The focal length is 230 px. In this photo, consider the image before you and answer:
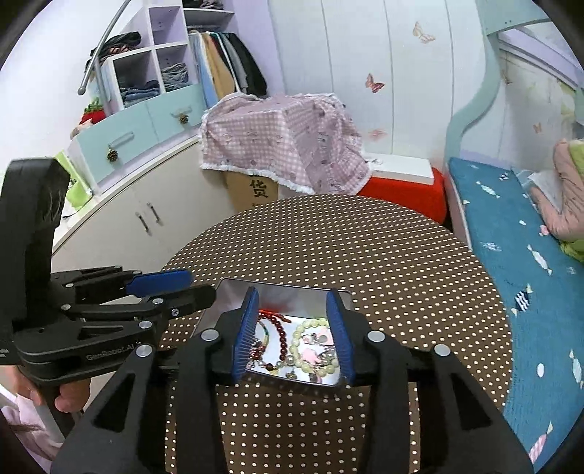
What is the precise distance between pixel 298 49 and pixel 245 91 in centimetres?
47.3

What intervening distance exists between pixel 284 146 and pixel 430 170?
35.67 inches

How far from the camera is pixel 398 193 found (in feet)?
3.82

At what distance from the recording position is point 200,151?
3.313ft

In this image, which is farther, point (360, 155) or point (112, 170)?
point (360, 155)

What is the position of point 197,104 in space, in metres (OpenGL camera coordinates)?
(-0.504, 0.716, -0.979)

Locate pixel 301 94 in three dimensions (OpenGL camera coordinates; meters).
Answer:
(0.063, 0.876, -1.179)

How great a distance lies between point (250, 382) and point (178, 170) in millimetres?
984

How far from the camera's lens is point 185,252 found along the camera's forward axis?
39.6cm

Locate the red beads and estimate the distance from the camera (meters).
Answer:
(283, 339), 0.239 meters

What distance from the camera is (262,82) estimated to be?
3.969ft

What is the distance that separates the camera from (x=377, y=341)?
74mm

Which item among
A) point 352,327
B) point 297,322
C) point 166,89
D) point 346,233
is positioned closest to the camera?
point 352,327

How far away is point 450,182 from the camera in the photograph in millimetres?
1030

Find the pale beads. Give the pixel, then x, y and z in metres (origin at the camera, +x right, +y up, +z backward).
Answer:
[310,350], at (0.021, -0.123, -0.224)

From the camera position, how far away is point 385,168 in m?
1.20

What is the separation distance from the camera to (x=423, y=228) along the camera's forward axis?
34.1 cm

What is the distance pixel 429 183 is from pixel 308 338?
1202 mm

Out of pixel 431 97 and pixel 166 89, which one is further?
pixel 431 97
